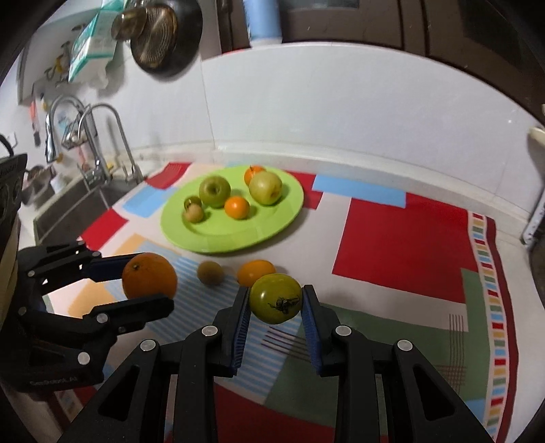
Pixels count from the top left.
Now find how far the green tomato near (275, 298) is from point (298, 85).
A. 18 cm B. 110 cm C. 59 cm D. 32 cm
D. 32 cm
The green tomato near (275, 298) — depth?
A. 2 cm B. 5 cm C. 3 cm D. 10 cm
D. 10 cm
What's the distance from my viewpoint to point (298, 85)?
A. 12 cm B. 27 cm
B. 27 cm
